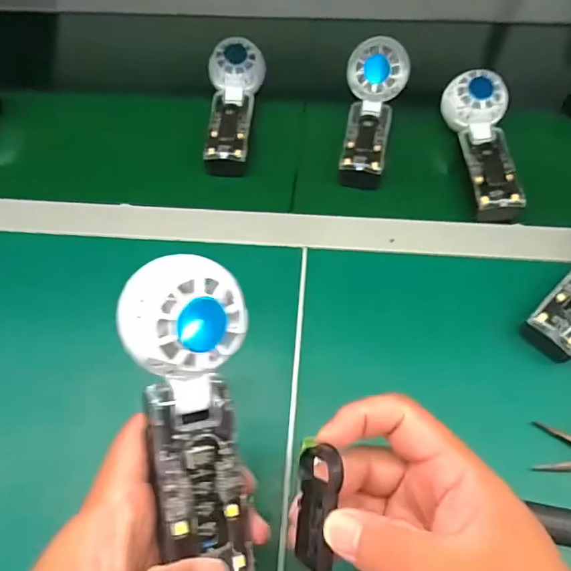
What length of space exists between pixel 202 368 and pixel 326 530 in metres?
0.093

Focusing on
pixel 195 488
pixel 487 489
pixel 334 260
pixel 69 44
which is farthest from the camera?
pixel 69 44

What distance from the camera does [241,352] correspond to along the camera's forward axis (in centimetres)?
40.5

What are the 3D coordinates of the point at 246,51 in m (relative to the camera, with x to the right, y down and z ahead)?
(-0.044, -0.264, 0.536)

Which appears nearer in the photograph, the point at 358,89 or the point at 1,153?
the point at 358,89

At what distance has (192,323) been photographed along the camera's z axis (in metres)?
0.230

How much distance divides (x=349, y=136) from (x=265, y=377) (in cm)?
27.8

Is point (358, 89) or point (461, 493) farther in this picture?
point (358, 89)

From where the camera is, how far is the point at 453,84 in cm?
50.8

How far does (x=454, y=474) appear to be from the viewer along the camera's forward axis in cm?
22.4

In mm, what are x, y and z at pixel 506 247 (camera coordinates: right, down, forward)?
(202, -35, 435)

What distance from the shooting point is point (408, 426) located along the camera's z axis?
0.766 feet

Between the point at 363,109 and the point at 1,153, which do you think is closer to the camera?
the point at 363,109

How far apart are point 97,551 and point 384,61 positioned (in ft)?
1.599

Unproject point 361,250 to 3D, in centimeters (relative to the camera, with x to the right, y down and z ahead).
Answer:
(7.3, -3.4, 45.9)

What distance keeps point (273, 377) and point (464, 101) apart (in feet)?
1.136

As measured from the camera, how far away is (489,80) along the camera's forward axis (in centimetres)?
49.1

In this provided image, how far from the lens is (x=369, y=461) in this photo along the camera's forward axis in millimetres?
250

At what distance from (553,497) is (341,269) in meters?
0.247

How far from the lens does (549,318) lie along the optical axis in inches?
15.05

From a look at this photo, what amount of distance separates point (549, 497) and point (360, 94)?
419mm

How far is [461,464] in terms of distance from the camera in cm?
22.5

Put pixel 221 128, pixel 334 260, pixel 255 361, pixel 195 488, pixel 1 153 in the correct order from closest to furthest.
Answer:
pixel 195 488 → pixel 255 361 → pixel 334 260 → pixel 221 128 → pixel 1 153
